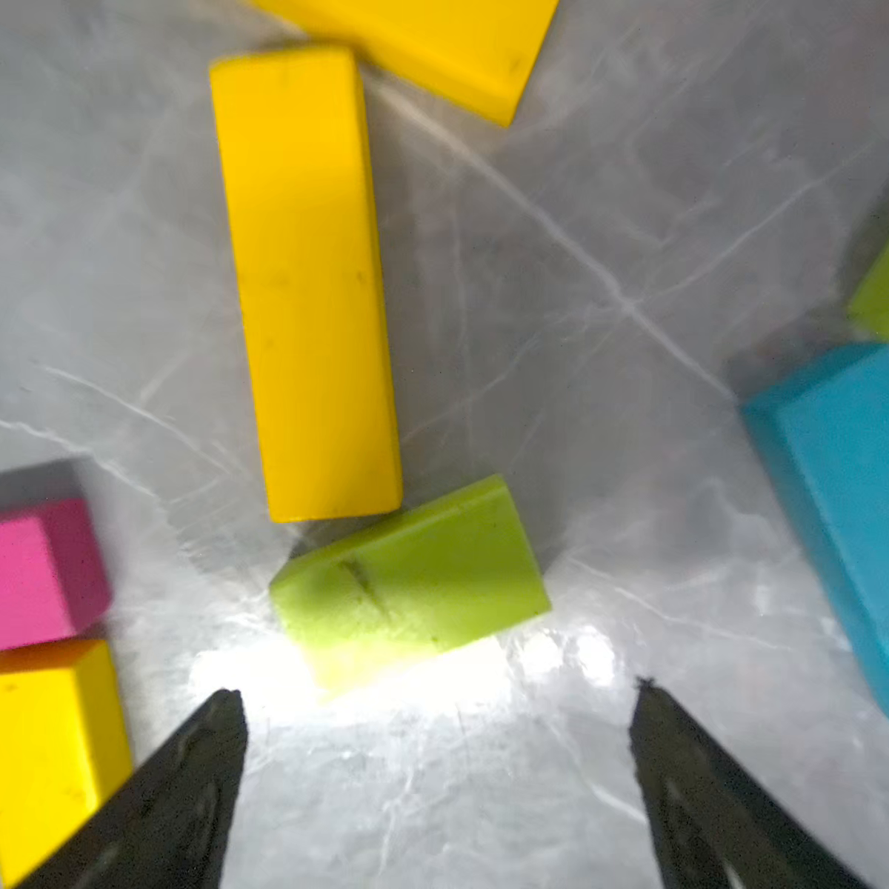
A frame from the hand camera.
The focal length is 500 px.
I'm trying to aim at the yellow block located at x=290, y=112 — tell me the sideways and up/down shift. (in inches) Answer: left 1.1 and up 3.8
Align with the blue block located at x=838, y=427: left or right? Answer: right
Relative to the gripper's current aim, how far over and up or down is the green block located at x=428, y=581, in inches? Answer: right 0.1 and up 0.3
Q: Based on the wrist camera image, which vertical direction must the end effector shift to point directly at the blue block located at x=838, y=427? Answer: up
Say the depth of the green block located at x=428, y=581. (in inches) Just the number. Answer: 4.5
What's the approach distance from the fingertips to the blue block located at x=838, y=427, in inches? Just the number. Answer: 1.5
Question for the scene: gripper goes 4 inches ahead in its facing direction — is the yellow block located at x=290, y=112 still beyond it? Yes or no? Answer: no
